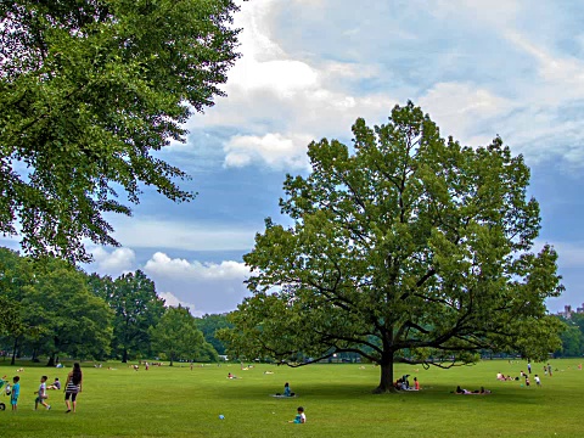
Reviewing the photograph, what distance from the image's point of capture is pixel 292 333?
2957 cm

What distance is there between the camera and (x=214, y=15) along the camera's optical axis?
48.6ft

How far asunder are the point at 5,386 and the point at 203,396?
10.4 metres

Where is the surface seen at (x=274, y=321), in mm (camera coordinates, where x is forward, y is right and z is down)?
(29289, -959, 5783)

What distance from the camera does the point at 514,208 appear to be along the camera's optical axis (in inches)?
1237

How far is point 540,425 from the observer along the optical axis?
18.3m

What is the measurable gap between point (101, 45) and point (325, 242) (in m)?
19.4

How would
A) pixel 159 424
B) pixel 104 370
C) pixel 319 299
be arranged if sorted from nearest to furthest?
1. pixel 159 424
2. pixel 319 299
3. pixel 104 370

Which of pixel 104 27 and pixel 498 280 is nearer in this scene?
pixel 104 27

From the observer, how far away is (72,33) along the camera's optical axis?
13.5 meters

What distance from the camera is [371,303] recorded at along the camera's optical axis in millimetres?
29457

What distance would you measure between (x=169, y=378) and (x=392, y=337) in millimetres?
25276

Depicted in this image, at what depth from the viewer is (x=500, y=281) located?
25.5 meters

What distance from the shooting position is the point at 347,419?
20188mm

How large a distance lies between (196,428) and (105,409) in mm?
7677

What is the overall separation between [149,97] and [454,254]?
19540mm

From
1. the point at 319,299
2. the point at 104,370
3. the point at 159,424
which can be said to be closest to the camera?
the point at 159,424

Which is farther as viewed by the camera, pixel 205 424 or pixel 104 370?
pixel 104 370

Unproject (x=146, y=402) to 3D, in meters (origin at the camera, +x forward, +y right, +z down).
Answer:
(26.76, -7.32, 9.28)

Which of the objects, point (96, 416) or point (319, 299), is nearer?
point (96, 416)

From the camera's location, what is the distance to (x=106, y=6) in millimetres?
12928

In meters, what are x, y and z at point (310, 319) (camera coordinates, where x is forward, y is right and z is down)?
(29.83, 1.11, 5.77)

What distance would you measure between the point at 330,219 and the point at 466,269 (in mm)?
9921
